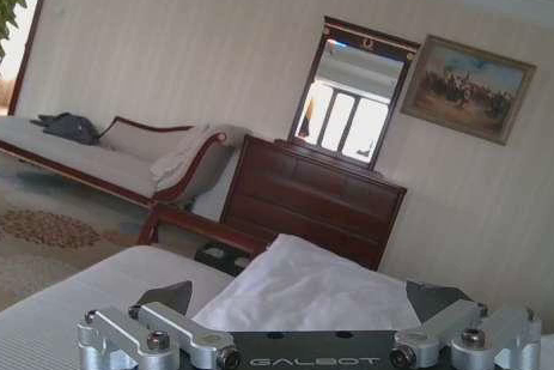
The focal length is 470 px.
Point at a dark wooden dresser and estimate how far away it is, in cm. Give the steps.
Position in the image: (290, 188)
Endpoints: (234, 177), (390, 229)
Apparent span = sqrt((390 - 234)^2 + (229 - 177)^2) = 164 px
Real span ≈ 113.1 cm
Depth = focal length * real span / apparent span = 470 * 113.1 / 164 = 324.1 cm
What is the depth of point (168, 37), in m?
3.78
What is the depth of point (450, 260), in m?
3.59
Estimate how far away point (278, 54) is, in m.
3.67
